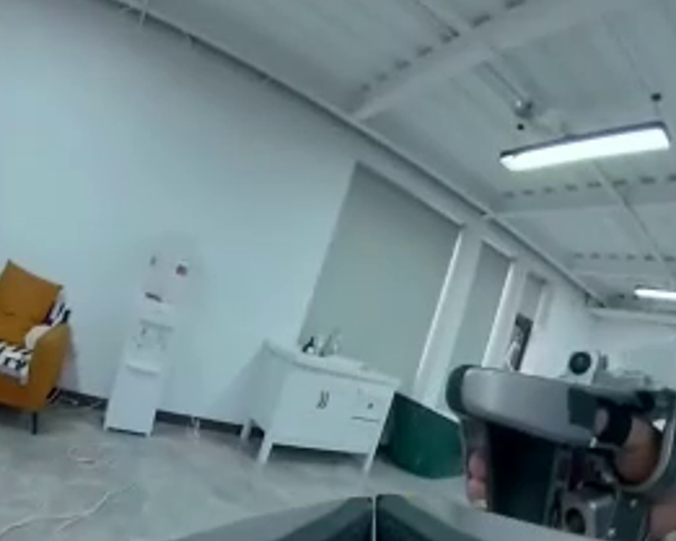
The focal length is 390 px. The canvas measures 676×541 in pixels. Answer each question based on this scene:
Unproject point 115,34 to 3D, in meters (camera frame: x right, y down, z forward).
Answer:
(-1.666, -1.777, 2.553)

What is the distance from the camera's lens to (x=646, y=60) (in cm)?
172.2

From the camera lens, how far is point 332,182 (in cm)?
344.2

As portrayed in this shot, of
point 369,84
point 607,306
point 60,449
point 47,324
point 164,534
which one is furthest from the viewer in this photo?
point 607,306

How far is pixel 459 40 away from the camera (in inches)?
85.57

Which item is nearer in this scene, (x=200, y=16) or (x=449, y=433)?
(x=200, y=16)

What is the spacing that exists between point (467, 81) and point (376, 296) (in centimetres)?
205.0

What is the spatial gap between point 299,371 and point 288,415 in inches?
13.25

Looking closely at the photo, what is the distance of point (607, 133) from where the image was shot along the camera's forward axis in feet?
6.66

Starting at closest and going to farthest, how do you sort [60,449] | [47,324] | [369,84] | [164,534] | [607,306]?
[164,534], [60,449], [47,324], [369,84], [607,306]

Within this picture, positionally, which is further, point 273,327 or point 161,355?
point 273,327

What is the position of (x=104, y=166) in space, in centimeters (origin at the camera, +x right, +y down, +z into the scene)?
(-164.5, -75.4, 257.5)

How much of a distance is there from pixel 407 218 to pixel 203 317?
2.19 m

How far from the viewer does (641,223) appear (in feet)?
10.55

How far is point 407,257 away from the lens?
3933 mm

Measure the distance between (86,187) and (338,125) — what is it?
209.4 cm

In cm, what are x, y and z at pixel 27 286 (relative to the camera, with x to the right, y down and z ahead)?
(-202.1, 5.5, 221.6)

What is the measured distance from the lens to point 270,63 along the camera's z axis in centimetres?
292.9

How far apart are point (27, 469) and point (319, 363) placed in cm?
190.6

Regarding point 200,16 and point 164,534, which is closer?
point 164,534

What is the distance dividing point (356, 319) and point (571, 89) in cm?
256.3

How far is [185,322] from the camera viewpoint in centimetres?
283.5

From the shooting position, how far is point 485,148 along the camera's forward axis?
3.36m
